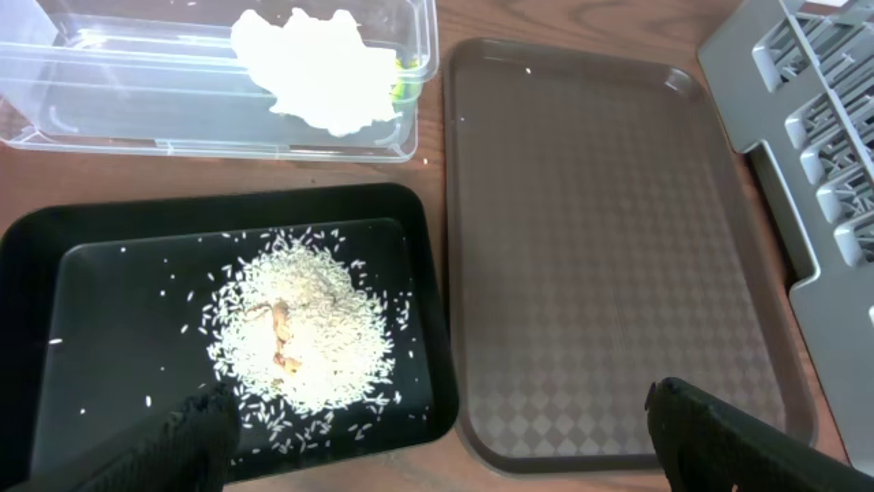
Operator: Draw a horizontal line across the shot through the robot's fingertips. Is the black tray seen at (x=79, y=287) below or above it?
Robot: above
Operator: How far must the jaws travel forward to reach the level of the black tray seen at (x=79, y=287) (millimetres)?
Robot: 190
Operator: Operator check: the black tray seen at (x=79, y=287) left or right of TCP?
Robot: left
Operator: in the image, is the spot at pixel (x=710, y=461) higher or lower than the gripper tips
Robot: lower
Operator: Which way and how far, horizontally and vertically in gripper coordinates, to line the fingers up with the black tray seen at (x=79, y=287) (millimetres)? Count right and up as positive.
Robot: [-251, -88]
